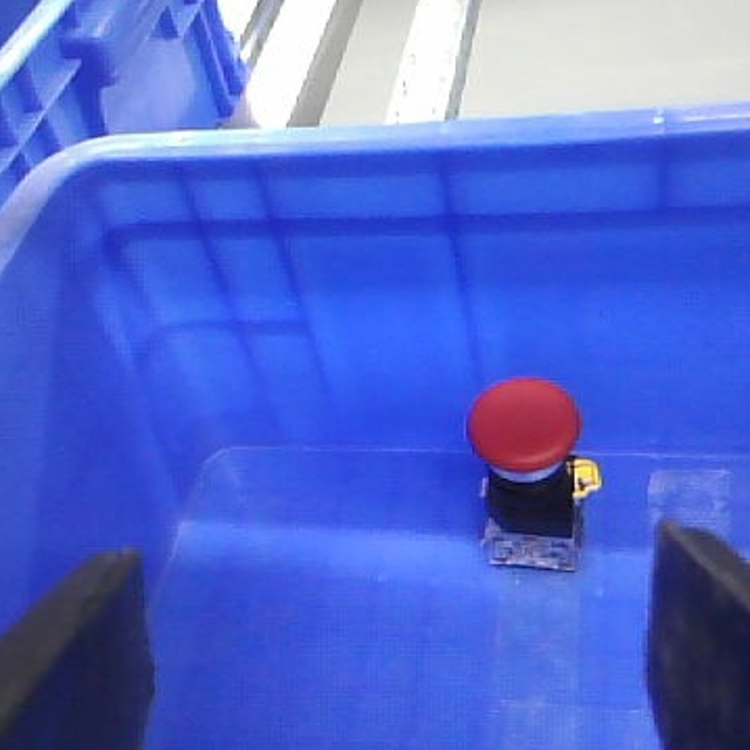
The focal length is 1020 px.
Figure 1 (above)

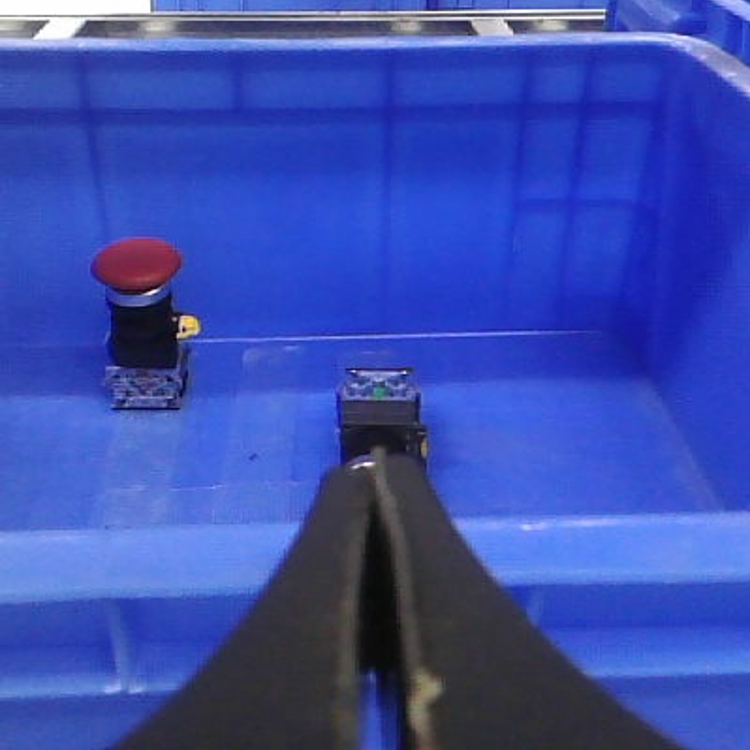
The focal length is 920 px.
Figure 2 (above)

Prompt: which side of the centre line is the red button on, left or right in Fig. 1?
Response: Right

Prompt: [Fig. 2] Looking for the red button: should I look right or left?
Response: Left

